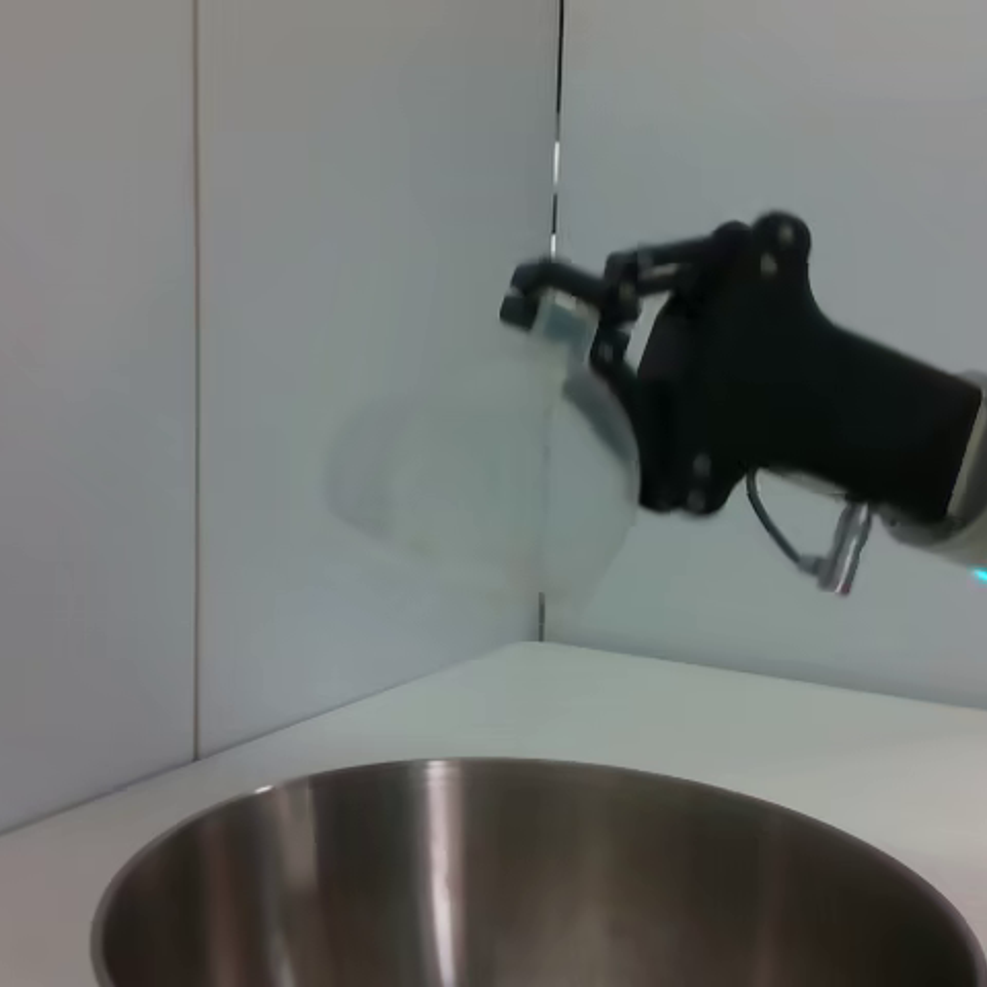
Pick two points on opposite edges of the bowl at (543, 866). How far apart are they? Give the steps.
Physical size ≈ 21.4 cm
Edges: (118, 872), (914, 872)
Apparent size = 914 - 118 = 796 px
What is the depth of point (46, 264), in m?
0.591
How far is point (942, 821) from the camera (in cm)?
63.8
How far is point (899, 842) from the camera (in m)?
0.611
